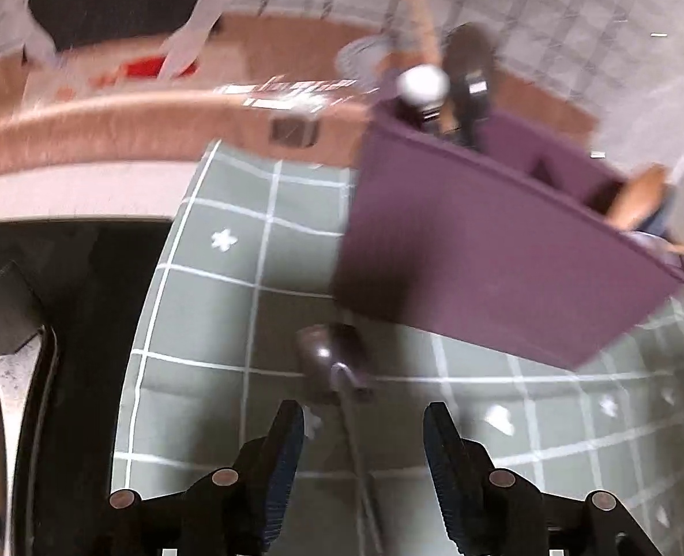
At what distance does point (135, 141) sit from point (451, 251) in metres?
0.244

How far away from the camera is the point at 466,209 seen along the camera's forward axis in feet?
0.417

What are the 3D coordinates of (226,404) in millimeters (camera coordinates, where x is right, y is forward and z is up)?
(-51, 142, -54)

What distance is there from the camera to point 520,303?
0.521 feet

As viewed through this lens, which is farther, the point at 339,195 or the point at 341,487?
the point at 339,195

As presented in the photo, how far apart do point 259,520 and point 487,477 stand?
54 mm

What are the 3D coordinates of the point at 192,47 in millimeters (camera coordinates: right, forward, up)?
(-104, 192, 162)

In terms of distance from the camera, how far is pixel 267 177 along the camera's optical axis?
0.782 ft

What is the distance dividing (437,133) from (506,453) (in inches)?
6.48

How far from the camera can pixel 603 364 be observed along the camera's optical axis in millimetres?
204

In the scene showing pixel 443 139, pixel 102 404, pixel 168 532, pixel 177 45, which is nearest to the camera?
pixel 168 532

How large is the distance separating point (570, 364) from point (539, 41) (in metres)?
0.230

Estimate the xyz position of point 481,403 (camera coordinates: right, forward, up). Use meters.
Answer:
(0.073, 0.167, -0.065)

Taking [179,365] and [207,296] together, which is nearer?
[179,365]

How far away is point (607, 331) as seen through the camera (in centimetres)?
15.7

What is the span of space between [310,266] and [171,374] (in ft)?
0.323

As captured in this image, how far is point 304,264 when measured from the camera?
0.204m

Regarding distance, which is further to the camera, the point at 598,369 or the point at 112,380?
the point at 598,369

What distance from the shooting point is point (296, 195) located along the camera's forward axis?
0.237 meters

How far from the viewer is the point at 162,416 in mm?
129

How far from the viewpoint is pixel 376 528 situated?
0.396 ft

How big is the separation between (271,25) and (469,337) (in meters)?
0.233

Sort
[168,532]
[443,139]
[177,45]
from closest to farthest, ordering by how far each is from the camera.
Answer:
[168,532], [443,139], [177,45]
